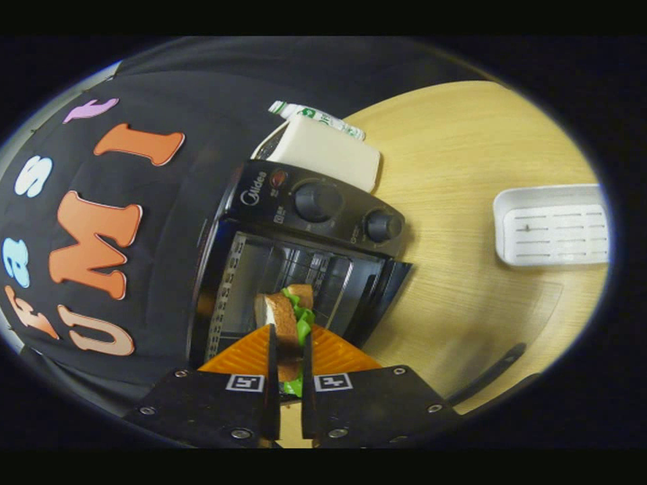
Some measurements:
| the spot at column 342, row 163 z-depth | 11.2 in |
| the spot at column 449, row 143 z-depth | 8.5 in |
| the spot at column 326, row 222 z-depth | 7.1 in |
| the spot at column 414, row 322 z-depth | 7.9 in |
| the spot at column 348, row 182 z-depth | 11.5 in |
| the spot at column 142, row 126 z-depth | 15.1 in |
